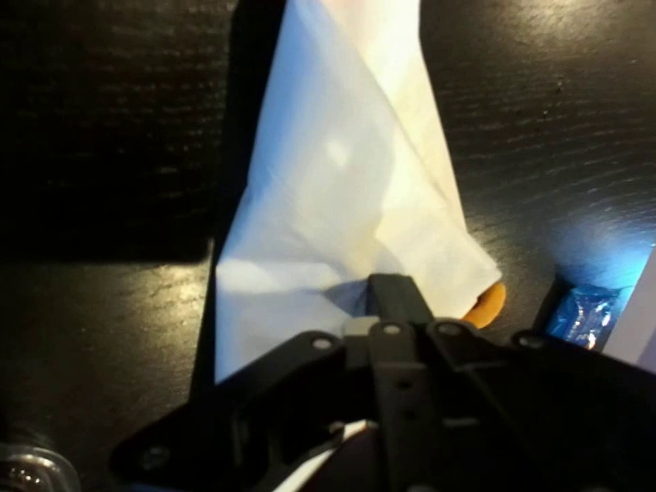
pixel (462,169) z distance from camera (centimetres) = 19.5
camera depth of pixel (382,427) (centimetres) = 8.5
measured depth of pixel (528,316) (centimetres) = 27.8
